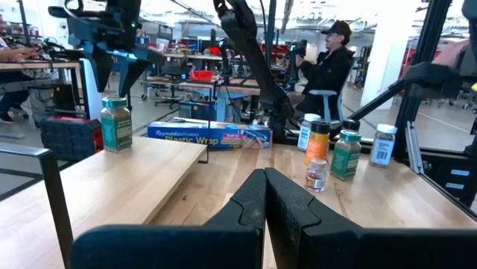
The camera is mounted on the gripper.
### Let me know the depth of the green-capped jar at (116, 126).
About 474 mm from the camera.

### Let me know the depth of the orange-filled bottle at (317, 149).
About 591 mm from the camera.

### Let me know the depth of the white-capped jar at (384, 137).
About 610 mm from the camera.

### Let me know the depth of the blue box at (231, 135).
About 681 mm from the camera.

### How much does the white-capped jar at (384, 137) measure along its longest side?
Probably 109 mm.

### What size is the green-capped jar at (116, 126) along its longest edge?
Maybe 110 mm.

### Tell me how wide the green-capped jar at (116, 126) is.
56 mm

